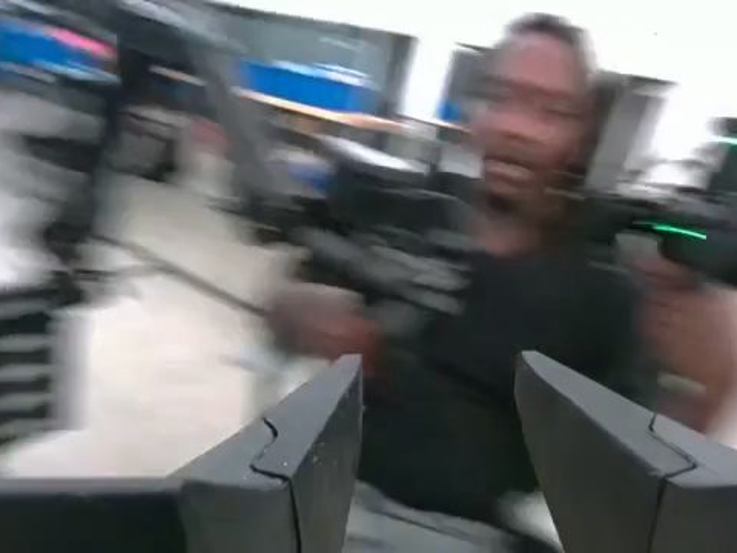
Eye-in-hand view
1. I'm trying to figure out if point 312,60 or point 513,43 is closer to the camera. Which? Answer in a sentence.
Of point 312,60 and point 513,43, the camera is closer to point 513,43.
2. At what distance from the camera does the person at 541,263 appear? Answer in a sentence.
Measured from the camera, the person at 541,263 is 0.649 metres away.
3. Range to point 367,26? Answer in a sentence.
From the lens, point 367,26 is about 3.875 metres away.
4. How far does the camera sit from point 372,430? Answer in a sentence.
Point 372,430 is at a depth of 0.716 metres.
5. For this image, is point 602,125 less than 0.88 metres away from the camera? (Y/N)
Y
